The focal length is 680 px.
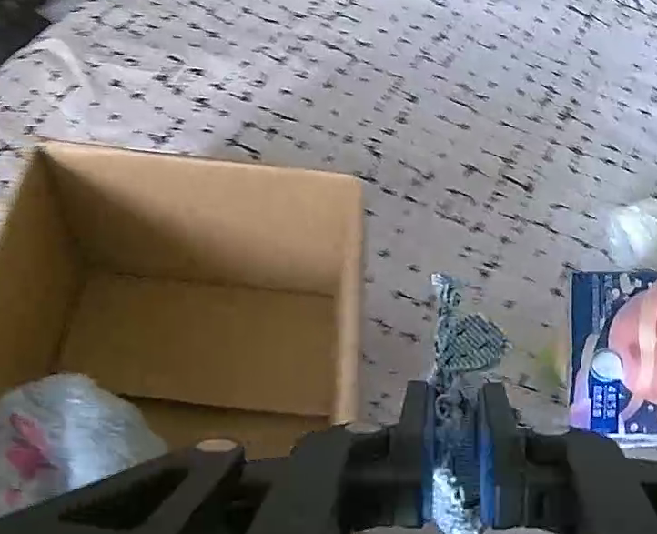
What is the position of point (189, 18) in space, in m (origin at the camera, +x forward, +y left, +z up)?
(0.492, 0.113, 0.188)

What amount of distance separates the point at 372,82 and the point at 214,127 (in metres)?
0.121

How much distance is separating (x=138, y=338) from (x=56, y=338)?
0.141 ft

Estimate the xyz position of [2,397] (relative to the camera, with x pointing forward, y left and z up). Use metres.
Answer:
(0.251, 0.135, -0.053)

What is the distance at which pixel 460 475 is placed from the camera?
12.6 cm

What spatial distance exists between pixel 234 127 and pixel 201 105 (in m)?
0.033

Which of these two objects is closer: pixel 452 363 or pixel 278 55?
pixel 452 363

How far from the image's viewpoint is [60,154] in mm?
290

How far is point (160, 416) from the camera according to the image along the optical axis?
1.037 ft

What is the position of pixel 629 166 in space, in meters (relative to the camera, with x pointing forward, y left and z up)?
(0.440, -0.210, 0.071)

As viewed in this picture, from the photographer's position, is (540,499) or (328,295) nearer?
(540,499)

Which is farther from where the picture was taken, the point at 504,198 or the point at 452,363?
the point at 504,198

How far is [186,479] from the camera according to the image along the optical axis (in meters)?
0.089

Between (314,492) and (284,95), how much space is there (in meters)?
0.398

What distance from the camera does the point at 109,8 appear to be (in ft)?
1.572

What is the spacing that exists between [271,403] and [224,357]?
1.35 inches

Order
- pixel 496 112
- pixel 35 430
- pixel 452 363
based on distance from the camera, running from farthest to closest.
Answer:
pixel 496 112
pixel 35 430
pixel 452 363

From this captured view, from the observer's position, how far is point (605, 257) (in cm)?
38.8

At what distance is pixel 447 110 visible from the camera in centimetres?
46.4

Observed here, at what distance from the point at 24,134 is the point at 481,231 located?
0.299 m

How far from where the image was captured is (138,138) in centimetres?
42.3

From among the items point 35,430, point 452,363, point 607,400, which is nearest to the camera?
point 452,363

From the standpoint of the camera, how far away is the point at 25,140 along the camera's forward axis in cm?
40.2
